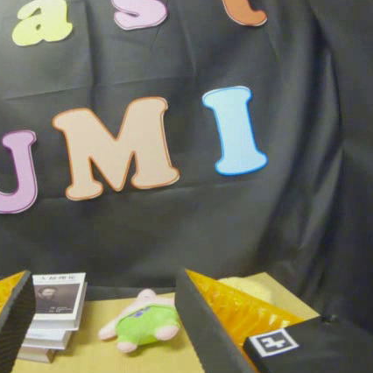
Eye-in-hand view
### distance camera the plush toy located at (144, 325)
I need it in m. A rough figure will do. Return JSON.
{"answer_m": 0.51}

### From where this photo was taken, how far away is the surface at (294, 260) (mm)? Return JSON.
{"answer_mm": 1008}

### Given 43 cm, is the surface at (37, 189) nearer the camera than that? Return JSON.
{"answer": false}

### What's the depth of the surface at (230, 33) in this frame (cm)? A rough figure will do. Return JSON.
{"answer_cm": 93}

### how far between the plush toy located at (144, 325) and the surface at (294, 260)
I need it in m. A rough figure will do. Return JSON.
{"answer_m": 0.70}

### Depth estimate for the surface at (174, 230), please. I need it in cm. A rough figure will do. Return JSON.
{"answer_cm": 94}

